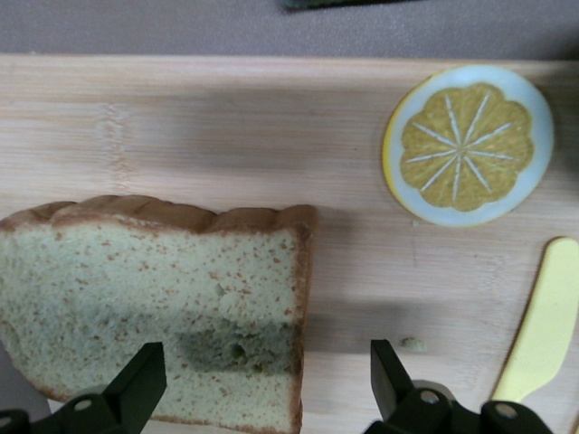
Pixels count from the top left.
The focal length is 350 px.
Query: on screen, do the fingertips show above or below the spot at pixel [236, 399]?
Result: Above.
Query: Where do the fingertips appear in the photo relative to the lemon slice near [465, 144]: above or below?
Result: Below.
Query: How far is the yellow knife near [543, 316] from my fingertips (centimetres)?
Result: 12.2 cm.
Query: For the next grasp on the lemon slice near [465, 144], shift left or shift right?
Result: Right.
